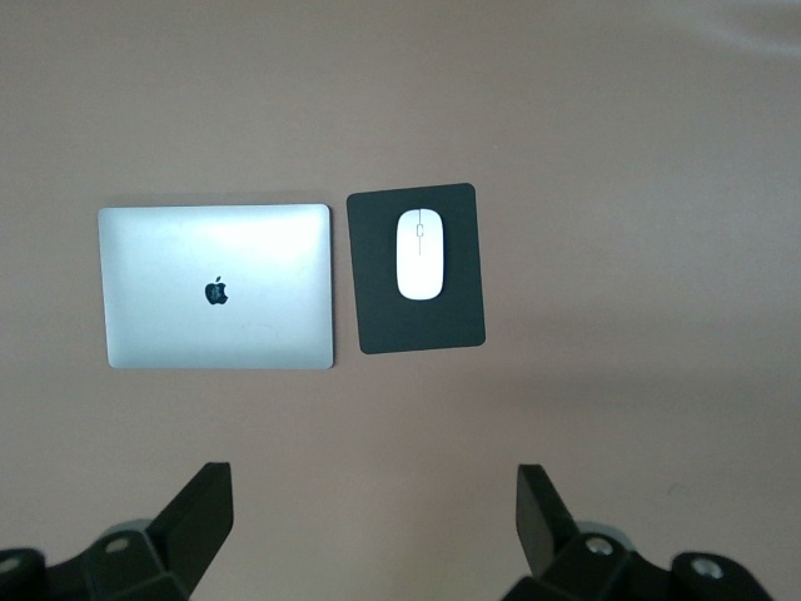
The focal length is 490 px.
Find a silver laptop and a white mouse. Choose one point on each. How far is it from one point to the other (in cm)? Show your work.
Silver laptop: at (213, 287), depth ≈ 63.0 cm
White mouse: at (421, 251), depth ≈ 60.7 cm
Offset in the image plane ≈ 27.3 cm
Depth offset = 63.0 − 60.7 = 2.3 cm
Straight-line distance = √(offset in the image plane² + depth offset²) = √(27.3² + 2.3²) = 27.4 cm
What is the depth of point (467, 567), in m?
0.664
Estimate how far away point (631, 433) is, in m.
0.639
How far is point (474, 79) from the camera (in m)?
0.601
